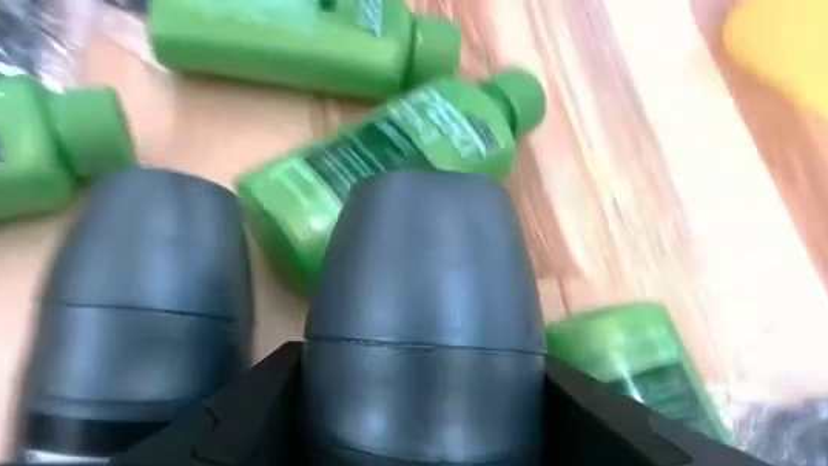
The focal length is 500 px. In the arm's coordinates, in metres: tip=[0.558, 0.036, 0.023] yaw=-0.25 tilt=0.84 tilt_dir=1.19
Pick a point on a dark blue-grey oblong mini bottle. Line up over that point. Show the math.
Dark blue-grey oblong mini bottle: pixel (426, 309)
Spot straight below the gripper: (408, 366)
Error right in the picture ≈ -0.006 m, after correcting for the viewing angle (in raw pixels, the point is right of the landing spot)
Error up in the picture ≈ -0.001 m
Picture right, in the arm's axes = (cos(yaw), sin(yaw)) = (cos(-0.25), sin(-0.25)) = (0.969, -0.247)
Picture up, in the arm's axes = (-sin(yaw), cos(yaw)) = (0.247, 0.969)
Move = error right × picture right + error up × picture up = -0.006 × (0.969, -0.247) + (-0.001) × (0.247, 0.969) = (-0.006, 0.001) m
Goal = tip + move = (0.558, 0.036) + (-0.006, 0.001) = (0.552, 0.037) m
Length of the move = √((-0.006)² + 0.001²) = 0.006 m
Lined up to begin with (within 0.02 m)? 0.006 < 0.02, so yes
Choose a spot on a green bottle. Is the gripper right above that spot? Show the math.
Green bottle: pixel (386, 147)
Spot straight below the gripper: (408, 366)
Error right in the picture ≈ -0.004 m
Error up in the picture ≈ 0.060 m
Picture right, in the arm's axes = (cos(yaw), sin(yaw)) = (cos(-0.25), sin(-0.25)) = (0.969, -0.247)
Picture up, in the arm's axes = (-sin(yaw), cos(yaw)) = (0.247, 0.969)
Move = error right × picture right + error up × picture up = -0.004 × (0.969, -0.247) + 0.060 × (0.247, 0.969) = (0.011, 0.059) m
Goal = tip + move = (0.558, 0.036) + (0.011, 0.059) = (0.569, 0.095) m
Length of the move = √(0.011² + 0.059²) = 0.060 m
Lined up (within 0.02 m)? 0.060 ≥ 0.02, so no
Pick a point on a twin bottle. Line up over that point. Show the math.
Twin bottle: pixel (145, 301)
Spot straight below the gripper: (408, 366)
Error right in the picture ≈ -0.053 m
Error up in the picture ≈ 0.006 m
Picture right, in the arm's axes = (cos(yaw), sin(yaw)) = (cos(-0.25), sin(-0.25)) = (0.969, -0.247)
Picture up, in the arm's axes = (-sin(yaw), cos(yaw)) = (0.247, 0.969)
Move = error right × picture right + error up × picture up = -0.053 × (0.969, -0.247) + 0.006 × (0.247, 0.969) = (-0.050, 0.019) m
Goal = tip + move = (0.558, 0.036) + (-0.050, 0.019) = (0.508, 0.055) m
Length of the move = √((-0.050)² + 0.019²) = 0.053 m
Lined up to begin with (within 0.02 m)? 0.053 ≥ 0.02, so no
